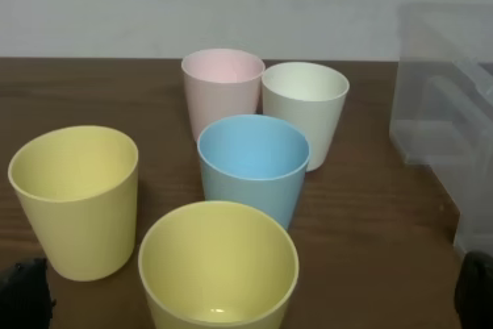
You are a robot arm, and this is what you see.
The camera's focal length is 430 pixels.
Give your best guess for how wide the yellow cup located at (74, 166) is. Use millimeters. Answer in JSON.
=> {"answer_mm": 65}
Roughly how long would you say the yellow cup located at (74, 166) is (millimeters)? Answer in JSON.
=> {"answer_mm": 101}
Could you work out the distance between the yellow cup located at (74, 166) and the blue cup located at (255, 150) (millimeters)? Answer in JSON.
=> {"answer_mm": 129}
